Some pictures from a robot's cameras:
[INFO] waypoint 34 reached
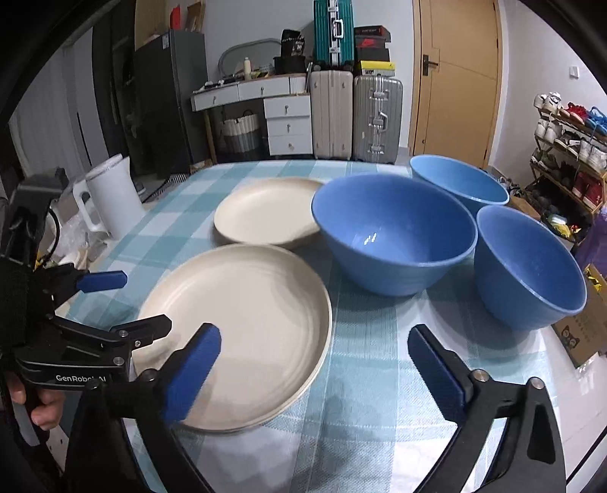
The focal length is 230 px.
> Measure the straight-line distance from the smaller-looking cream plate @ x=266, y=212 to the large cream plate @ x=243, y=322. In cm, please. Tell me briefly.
Close to 22.0 centimetres.
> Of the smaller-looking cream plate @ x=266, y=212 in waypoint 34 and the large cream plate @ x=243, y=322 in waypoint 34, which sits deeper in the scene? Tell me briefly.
The smaller-looking cream plate.
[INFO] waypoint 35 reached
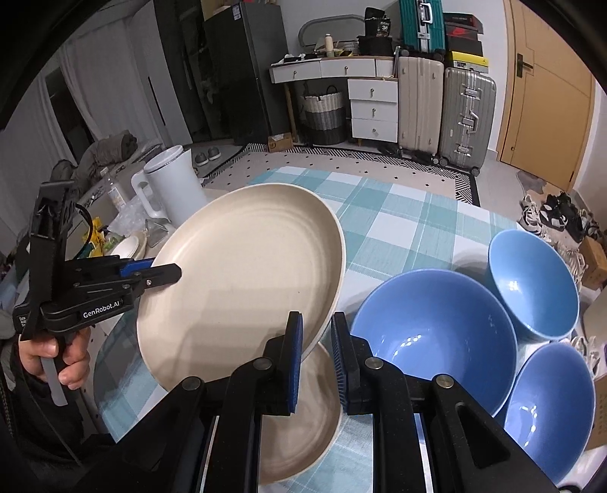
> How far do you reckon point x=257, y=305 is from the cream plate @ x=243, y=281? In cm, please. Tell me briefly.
approx 2.3 centimetres
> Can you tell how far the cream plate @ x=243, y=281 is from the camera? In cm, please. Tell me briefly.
15.9 centimetres, roughly.
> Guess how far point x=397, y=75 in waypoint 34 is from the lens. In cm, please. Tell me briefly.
It's 166.9 centimetres away.
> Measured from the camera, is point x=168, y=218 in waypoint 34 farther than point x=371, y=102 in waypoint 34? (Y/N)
N.
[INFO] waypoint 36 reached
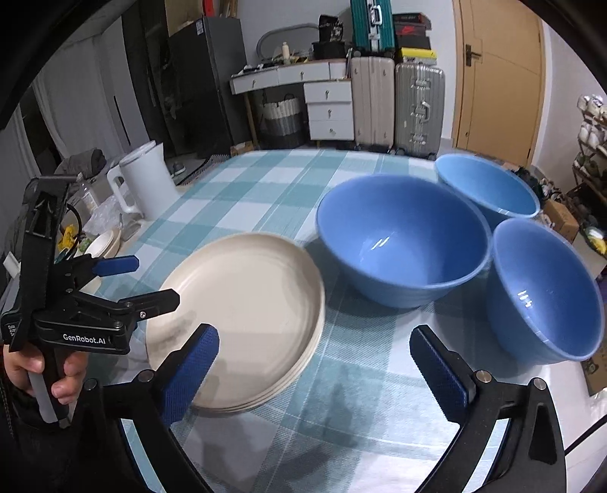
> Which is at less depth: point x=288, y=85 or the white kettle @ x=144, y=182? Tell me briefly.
It looks like the white kettle @ x=144, y=182 is nearer.
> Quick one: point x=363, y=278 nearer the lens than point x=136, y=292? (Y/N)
Y.
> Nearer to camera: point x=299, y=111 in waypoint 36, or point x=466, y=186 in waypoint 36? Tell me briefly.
Point x=466, y=186 in waypoint 36, I think.
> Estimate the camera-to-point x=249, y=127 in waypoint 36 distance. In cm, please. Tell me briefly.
Roughly 211.9 centimetres from the viewpoint.
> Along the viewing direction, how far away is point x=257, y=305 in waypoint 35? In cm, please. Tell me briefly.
The depth is 14.8 centimetres.
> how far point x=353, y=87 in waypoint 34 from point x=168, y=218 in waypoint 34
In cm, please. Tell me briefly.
It comes to 182.8 centimetres.
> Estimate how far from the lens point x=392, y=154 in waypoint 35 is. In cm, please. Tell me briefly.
Approximately 171.0 centimetres.
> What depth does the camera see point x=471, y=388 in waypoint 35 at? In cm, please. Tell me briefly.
The camera is 19.4 centimetres from point x=471, y=388 in waypoint 35.
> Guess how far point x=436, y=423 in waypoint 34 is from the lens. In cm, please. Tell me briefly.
It's roughly 15.3 centimetres from the lens.
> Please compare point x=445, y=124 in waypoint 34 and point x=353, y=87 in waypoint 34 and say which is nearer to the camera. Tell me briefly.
Point x=353, y=87 in waypoint 34 is closer.
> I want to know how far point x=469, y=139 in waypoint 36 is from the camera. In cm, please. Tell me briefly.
The camera is 181.7 centimetres from point x=469, y=139 in waypoint 36.
